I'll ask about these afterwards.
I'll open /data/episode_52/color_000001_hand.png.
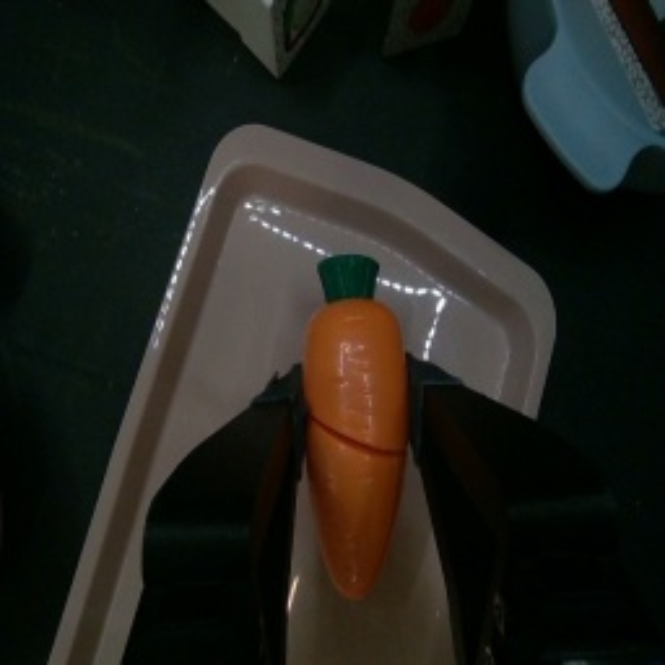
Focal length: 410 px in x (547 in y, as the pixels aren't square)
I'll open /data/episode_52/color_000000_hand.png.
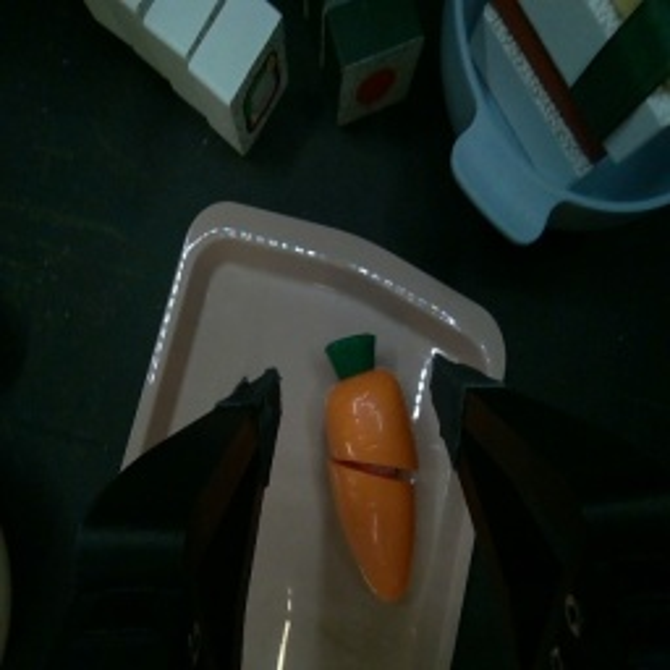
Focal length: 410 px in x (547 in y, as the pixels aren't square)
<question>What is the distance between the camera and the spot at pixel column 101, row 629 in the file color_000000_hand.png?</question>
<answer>About 3 inches.</answer>
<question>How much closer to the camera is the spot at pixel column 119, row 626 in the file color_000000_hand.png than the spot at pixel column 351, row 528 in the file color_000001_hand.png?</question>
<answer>2 inches.</answer>
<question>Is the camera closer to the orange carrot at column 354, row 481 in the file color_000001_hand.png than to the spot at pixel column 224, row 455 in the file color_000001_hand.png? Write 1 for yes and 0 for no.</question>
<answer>0</answer>
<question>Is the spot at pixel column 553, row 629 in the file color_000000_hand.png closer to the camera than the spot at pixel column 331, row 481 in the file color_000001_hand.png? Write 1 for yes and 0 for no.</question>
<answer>1</answer>
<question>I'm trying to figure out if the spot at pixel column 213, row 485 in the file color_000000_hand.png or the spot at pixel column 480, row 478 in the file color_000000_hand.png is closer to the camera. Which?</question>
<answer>The spot at pixel column 213, row 485 in the file color_000000_hand.png.</answer>
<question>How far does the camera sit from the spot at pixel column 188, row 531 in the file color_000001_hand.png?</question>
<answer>About 3 inches.</answer>
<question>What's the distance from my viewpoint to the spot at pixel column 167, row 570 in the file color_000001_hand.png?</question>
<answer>About 3 inches.</answer>
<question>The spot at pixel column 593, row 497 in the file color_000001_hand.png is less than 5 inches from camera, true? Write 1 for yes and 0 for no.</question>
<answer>1</answer>
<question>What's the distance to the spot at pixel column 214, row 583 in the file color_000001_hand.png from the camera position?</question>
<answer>About 3 inches.</answer>
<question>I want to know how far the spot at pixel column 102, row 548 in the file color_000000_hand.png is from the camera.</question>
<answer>About 3 inches.</answer>
